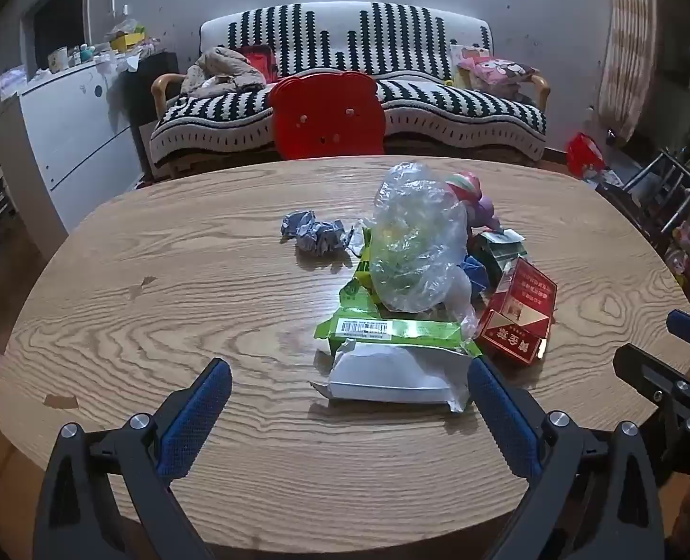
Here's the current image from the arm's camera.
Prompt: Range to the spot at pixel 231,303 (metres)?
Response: 0.268

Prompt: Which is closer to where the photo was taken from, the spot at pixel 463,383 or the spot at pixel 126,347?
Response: spot at pixel 463,383

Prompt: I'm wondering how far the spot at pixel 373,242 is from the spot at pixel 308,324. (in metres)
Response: 0.091

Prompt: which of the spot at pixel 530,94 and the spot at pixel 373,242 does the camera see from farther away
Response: spot at pixel 530,94

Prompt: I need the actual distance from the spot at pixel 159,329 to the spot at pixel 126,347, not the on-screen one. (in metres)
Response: 0.043

